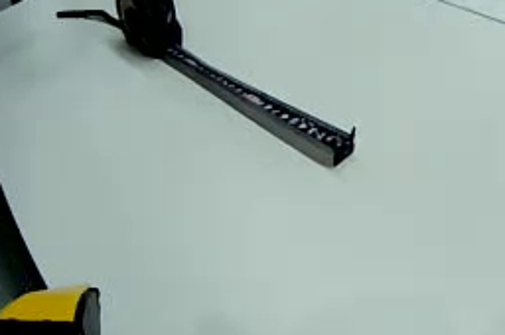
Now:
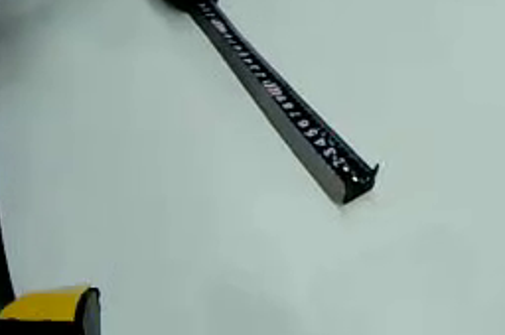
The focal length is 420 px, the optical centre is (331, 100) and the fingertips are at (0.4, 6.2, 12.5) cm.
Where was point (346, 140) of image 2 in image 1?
[323, 120]
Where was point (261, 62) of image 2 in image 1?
[235, 81]
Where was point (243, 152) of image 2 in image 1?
[238, 148]
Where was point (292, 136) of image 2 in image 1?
[277, 128]
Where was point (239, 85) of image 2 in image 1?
[221, 103]
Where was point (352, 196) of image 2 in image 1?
[339, 159]
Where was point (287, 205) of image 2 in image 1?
[280, 177]
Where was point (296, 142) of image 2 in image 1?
[282, 131]
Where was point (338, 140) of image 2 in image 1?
[316, 121]
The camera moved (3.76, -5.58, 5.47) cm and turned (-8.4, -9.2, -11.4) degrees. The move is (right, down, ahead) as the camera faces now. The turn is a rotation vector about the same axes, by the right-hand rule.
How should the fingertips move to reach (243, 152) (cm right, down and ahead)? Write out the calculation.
Same point in image 1: (238, 148)
Lens distortion: small
With the camera's turn undone = (238, 148) rotated by (8.4, 9.2, 11.4) degrees = (305, 74)
Disparity in y = 74 - 152 = -78 px
Pixels from centre = 74 - 100 = -26 px
Depth = (focal length · move down - pixels from centre · move ahead) / disparity = (420 · (-5.58) - (-26) · 5.47) / (-78) = (-2343.6 - (-142.22)) / (-78) = -2201.38 / (-78) = 28.2 cm
Right of the camera = (x - centre x) · depth / focal length = (243 - 331) · 28.2 / 420 = -5.9 cm
Down from the camera = (y - centre y) · depth / focal length = (152 - 100) · 28.2 / 420 = 3.5 cm
Offset = (right, down, depth) - fingertips = (-5.9, 3.5, 28.2) - (0.4, 6.2, 12.5) = (-6.3, -2.7, 15.7) cm
Would the fingertips close on that exact spot? no
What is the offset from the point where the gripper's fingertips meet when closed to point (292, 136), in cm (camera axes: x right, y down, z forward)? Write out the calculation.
Same point in image 1: (277, 128)
Lens distortion: small
With the camera's turn undone = (277, 128) rotated by (8.4, 9.2, 11.4) degrees = (346, 62)
Disparity in y = 62 - 136 = -74 px
Pixels from centre = 62 - 100 = -38 px
Depth = (focal length · move down - pixels from centre · move ahead) / disparity = (420 · (-5.58) - (-38) · 5.47) / (-74) = (-2343.6 - (-207.86)) / (-74) = -2135.74 / (-74) = 28.9 cm
Right of the camera = (x - centre x) · depth / focal length = (292 - 331) · 28.9 / 420 = -2.7 cm
Down from the camera = (y - centre y) · depth / focal length = (136 - 100) · 28.9 / 420 = 2.5 cm
Offset = (right, down, depth) - fingertips = (-2.7, 2.5, 28.9) - (0.4, 6.2, 12.5) = (-3.1, -3.7, 16.4) cm
Would the fingertips close on that exact spot? no
